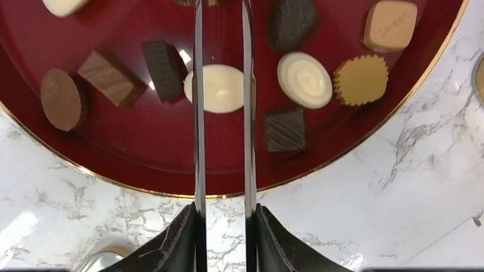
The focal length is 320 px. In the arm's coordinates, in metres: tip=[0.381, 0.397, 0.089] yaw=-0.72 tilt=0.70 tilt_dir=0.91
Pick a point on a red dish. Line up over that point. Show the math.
Red dish: at (138, 148)
Going straight down, the gripper lands at: (230, 190)
Offset right in the picture ≈ -0.062 m
Offset up in the picture ≈ 0.024 m
Picture right, in the arm's axes = (cos(yaw), sin(yaw)) = (cos(-0.72), sin(-0.72)) = (0.752, -0.659)
Picture up, in the arm's axes = (-sin(yaw), cos(yaw)) = (0.659, 0.752)
Move = offset right * picture right + offset up * picture up = -0.062 * (0.752, -0.659) + 0.024 * (0.659, 0.752) = (-0.031, 0.059) m
Target = tip + move = (0.381, 0.397) + (-0.031, 0.059) = (0.350, 0.456) m
Length of the move = sqrt((-0.031)^2 + 0.059^2) = 0.067 m
Already lined up (within 0.02 m)? 0.067 >= 0.02, so no
